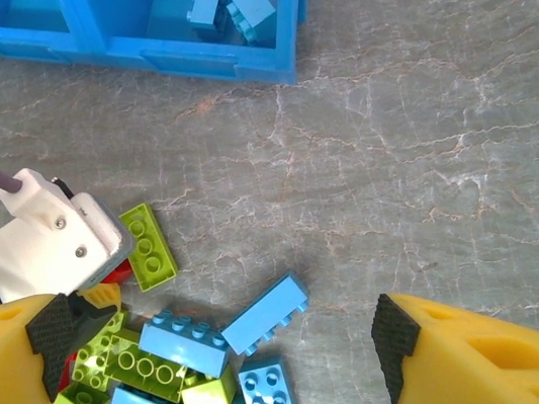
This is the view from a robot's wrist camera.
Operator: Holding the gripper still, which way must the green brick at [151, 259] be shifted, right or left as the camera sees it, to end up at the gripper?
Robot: right
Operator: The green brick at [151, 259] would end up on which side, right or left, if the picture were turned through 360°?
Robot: left
